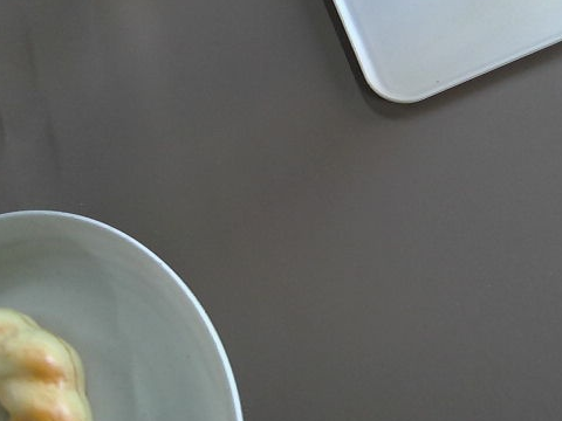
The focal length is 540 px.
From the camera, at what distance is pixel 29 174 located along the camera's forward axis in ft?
1.649

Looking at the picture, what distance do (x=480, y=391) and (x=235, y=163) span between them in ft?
0.841

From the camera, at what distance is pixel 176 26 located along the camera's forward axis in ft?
1.619

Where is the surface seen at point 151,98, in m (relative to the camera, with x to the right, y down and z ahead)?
(-0.116, -0.100, 0.486)

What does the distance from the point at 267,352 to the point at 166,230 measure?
0.133 meters

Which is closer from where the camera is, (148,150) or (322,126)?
(322,126)

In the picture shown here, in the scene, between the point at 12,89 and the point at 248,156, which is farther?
the point at 12,89

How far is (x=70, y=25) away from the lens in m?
0.522

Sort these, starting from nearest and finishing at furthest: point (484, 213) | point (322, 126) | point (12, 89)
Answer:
1. point (484, 213)
2. point (322, 126)
3. point (12, 89)

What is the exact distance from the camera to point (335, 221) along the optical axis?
0.426m

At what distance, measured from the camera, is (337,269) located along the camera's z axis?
41.9 cm

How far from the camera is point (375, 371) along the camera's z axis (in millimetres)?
399

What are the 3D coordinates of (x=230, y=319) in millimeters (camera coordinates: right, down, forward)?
(-41, 87, 433)

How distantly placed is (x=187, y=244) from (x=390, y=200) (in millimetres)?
170

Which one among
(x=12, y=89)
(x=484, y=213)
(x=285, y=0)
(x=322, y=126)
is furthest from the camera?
(x=12, y=89)

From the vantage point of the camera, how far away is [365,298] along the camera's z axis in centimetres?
41.0

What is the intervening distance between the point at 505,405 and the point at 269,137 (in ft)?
0.882

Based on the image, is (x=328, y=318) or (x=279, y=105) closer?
(x=328, y=318)

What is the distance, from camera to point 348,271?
0.417m

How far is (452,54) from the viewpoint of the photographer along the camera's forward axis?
0.425 m

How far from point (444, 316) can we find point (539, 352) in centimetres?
6.7

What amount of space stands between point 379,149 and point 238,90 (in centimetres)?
13.3

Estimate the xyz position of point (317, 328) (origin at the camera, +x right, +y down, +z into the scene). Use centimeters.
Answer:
(2.8, 9.0, 41.5)
